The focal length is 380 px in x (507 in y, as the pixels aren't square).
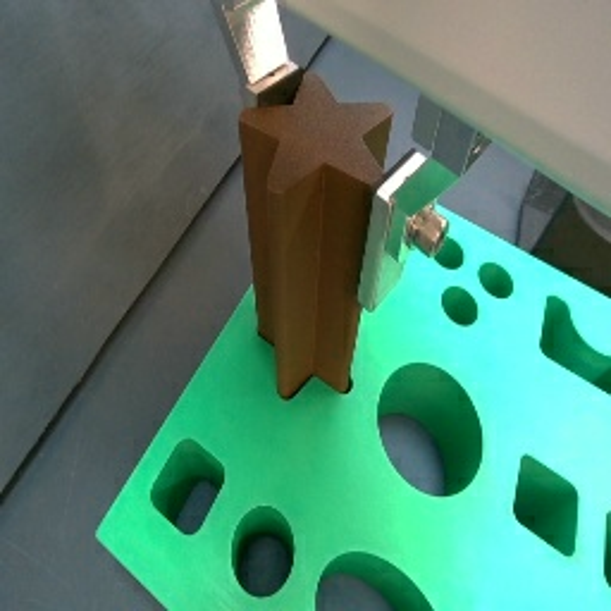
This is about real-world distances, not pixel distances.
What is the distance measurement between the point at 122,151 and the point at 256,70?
169 millimetres

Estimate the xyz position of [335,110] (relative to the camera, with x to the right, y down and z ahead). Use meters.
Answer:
(0.013, -0.051, 0.129)

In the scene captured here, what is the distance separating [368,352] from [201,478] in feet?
0.35

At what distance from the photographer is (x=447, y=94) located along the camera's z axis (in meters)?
0.07

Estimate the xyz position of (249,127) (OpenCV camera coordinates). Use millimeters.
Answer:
(-16, -45, 125)

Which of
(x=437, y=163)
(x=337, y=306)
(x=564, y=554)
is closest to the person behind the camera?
(x=437, y=163)

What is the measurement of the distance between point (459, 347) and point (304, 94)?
0.449 feet

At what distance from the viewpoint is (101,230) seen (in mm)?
245

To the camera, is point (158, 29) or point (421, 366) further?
point (158, 29)

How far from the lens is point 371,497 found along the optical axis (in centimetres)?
16.9

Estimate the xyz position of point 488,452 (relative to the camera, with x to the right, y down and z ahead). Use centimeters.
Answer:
(9.3, 5.3, 18.2)

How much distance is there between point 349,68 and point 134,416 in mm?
361

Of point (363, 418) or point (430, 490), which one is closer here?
point (363, 418)

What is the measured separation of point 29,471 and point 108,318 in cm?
7.9

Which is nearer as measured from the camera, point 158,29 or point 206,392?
point 206,392

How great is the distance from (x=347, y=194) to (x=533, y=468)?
0.15 metres

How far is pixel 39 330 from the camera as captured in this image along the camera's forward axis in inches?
8.49

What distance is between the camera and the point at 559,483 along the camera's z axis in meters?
0.18

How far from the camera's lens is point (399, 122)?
0.38 meters

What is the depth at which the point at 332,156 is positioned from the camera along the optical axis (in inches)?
4.58

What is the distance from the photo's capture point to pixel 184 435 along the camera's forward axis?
177 mm

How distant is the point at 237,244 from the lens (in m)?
0.30

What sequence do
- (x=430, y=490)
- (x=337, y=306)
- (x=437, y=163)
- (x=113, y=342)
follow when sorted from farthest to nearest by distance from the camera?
(x=113, y=342) > (x=430, y=490) > (x=337, y=306) > (x=437, y=163)
